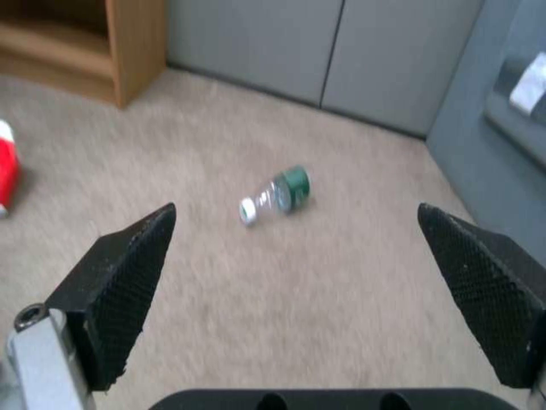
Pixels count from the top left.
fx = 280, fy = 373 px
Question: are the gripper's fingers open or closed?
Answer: wide open

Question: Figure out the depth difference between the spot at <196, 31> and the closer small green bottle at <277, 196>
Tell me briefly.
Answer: Around 370 mm deeper.

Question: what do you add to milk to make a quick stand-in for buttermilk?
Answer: lemon juice or vinegar

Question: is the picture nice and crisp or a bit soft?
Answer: it's a bit soft and blurry overall.

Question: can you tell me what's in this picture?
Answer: a small clear plastic bottle with a green label and white cap is on a beige carpet between two black gripper fingers, with grey panels and a wooden unit behind.

